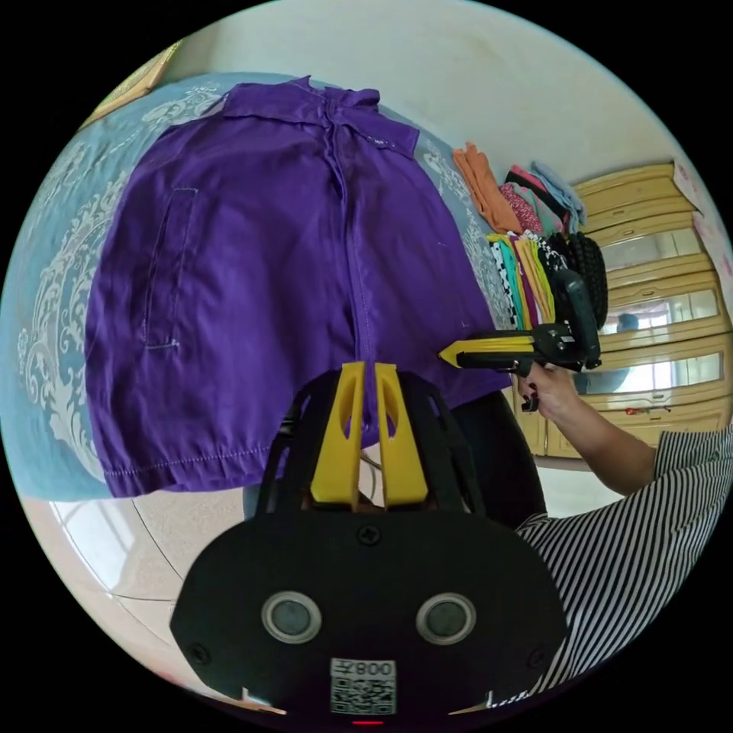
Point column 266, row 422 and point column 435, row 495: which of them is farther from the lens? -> point column 266, row 422
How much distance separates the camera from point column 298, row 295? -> 21.7 centimeters
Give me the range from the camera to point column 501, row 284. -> 57.2 centimeters
